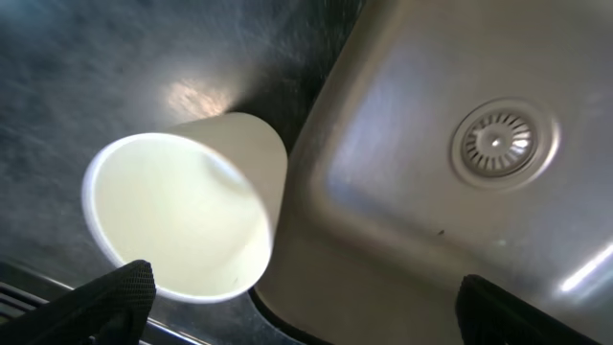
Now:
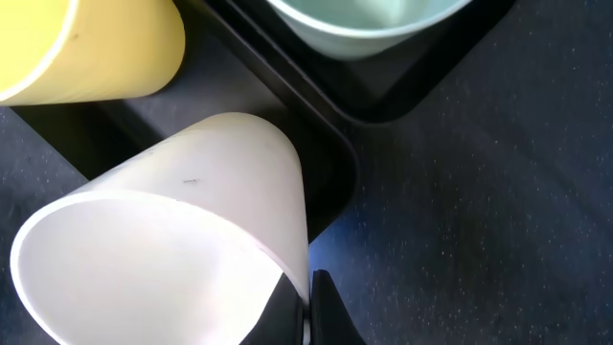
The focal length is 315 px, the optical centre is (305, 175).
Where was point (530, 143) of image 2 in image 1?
out of view
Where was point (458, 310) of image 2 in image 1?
out of view
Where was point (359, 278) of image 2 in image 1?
out of view
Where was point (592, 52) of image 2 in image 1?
out of view
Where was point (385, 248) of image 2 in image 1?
out of view
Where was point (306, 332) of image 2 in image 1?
moved
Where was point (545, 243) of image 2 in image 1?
out of view
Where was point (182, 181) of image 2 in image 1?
moved
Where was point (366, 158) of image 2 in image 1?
out of view
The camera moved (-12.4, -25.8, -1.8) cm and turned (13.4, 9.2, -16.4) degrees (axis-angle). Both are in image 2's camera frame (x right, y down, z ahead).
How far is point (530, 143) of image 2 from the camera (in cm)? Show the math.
Match in image 1: out of view, so can't triangulate
Estimated depth ≈ 15.4 cm
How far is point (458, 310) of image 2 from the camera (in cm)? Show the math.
Match in image 1: out of view, so can't triangulate
Estimated depth ≈ 17.2 cm
